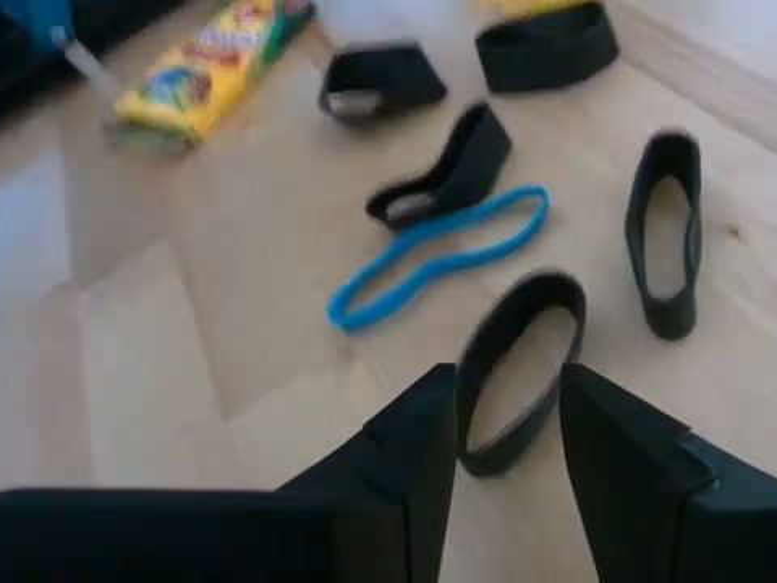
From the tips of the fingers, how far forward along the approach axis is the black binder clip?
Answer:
8 cm
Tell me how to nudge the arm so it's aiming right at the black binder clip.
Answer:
1 cm left / 4 cm up
